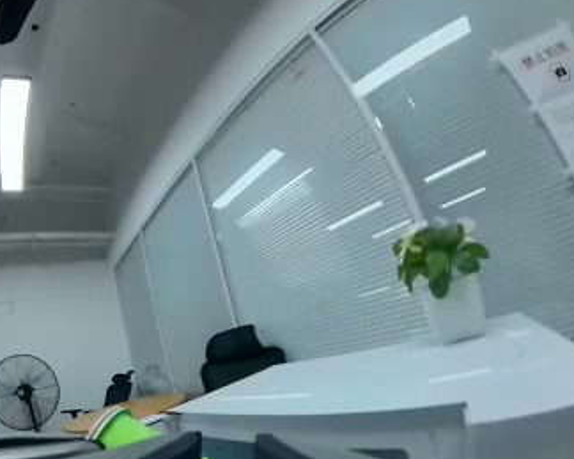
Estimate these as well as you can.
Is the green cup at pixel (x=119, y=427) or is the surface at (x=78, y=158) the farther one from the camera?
the surface at (x=78, y=158)
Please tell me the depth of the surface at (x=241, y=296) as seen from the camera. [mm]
around 1483 mm
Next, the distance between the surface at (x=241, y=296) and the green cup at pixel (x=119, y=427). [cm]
around 139.3 cm
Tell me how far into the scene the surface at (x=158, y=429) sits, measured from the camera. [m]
around 0.245 m
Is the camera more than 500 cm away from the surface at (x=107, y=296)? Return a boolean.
false
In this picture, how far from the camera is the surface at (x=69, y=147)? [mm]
around 2509 mm
